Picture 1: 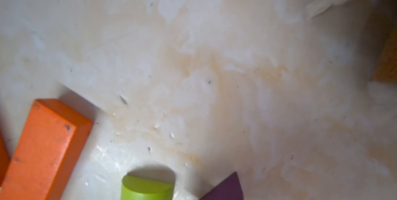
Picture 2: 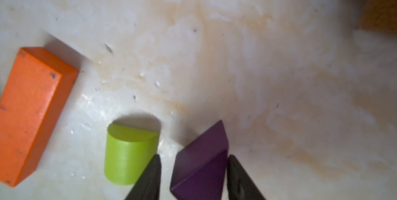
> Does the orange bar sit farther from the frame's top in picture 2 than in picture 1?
no
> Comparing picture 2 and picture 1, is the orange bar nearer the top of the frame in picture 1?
no
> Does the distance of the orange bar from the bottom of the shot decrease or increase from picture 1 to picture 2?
increase
